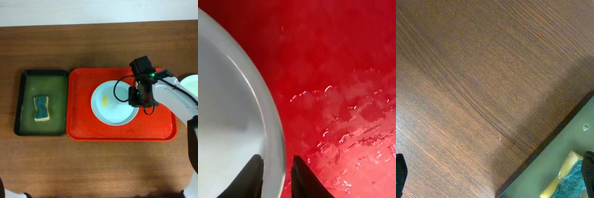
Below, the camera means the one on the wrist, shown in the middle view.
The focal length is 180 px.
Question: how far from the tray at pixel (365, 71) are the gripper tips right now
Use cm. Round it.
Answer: 7 centimeters

